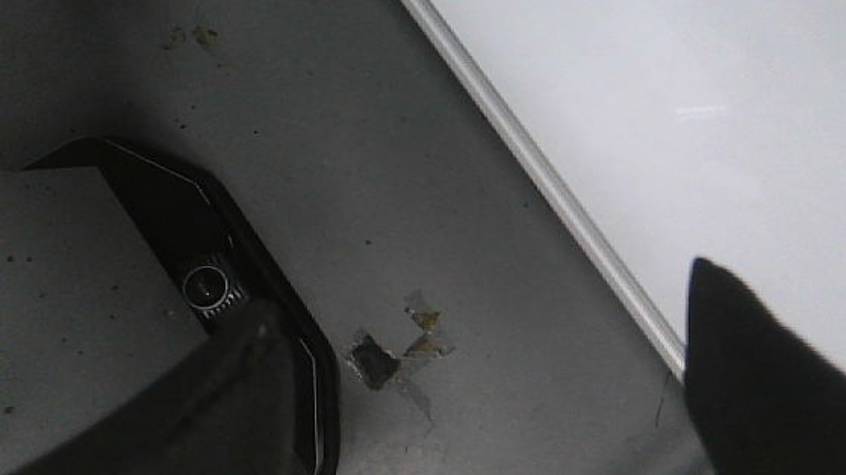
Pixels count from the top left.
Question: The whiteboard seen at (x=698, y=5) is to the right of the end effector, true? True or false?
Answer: True.

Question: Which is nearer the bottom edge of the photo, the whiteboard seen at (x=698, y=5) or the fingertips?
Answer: The fingertips.

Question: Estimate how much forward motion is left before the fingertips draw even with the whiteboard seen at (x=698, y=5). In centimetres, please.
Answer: 23.4 cm.

